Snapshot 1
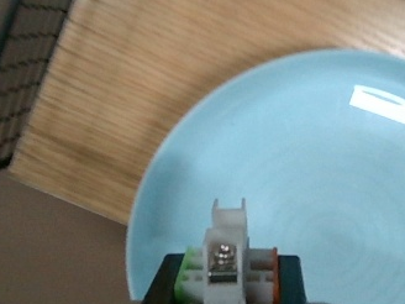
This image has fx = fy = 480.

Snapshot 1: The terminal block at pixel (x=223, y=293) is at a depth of 137 mm.
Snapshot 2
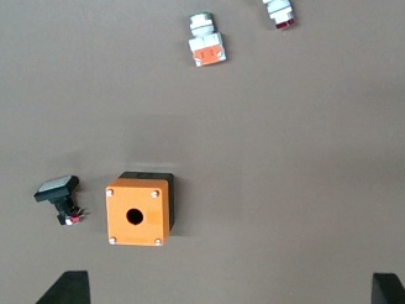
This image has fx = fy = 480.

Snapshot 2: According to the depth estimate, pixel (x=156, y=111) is 645 mm from the camera.
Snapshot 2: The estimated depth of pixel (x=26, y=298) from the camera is 754 mm.
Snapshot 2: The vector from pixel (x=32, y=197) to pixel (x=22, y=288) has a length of 145 mm.
